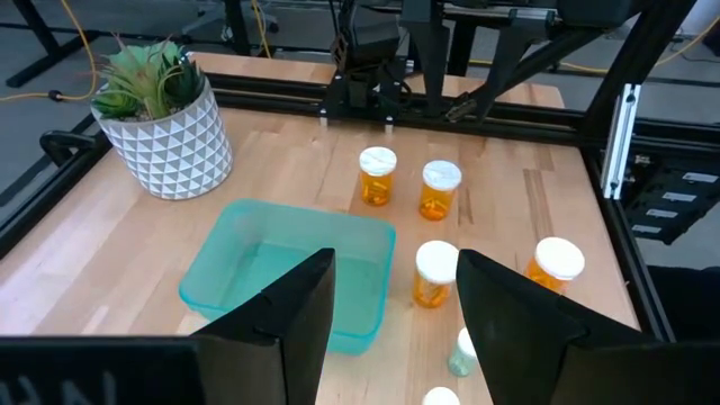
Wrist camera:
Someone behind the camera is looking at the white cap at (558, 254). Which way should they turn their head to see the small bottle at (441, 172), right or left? left
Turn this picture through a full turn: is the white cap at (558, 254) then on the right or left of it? right
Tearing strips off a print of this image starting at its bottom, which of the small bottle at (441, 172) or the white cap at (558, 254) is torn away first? the white cap
